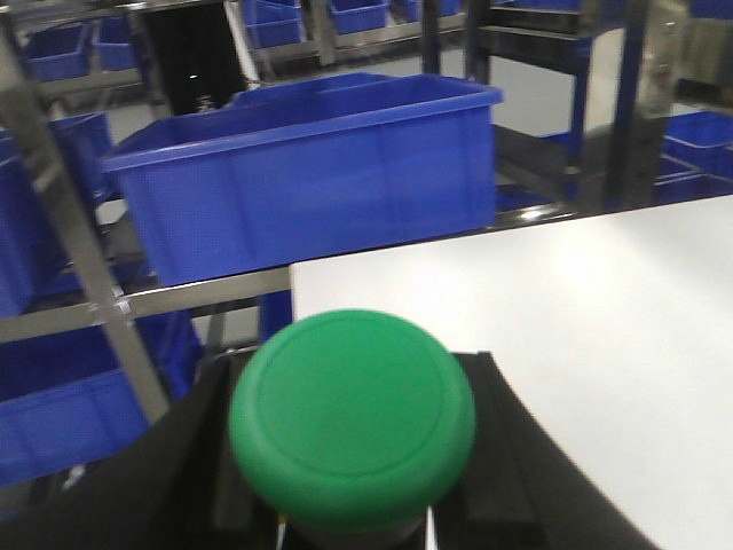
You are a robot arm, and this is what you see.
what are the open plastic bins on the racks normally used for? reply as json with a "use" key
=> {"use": "storing and sorting parts or other items"}
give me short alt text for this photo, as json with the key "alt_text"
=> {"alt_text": "a rounded green object close to the camera, with a white surface and blue bins on metal racks behind it"}
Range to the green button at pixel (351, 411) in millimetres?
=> It's about 81 millimetres away.
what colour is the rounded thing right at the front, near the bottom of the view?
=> the rounded thing at the front is green.
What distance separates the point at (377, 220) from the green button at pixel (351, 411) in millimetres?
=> It comes to 631 millimetres.
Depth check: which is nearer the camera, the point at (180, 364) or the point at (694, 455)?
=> That would be the point at (694, 455).
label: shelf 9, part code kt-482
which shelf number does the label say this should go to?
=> the label says it should go to shelf 9.
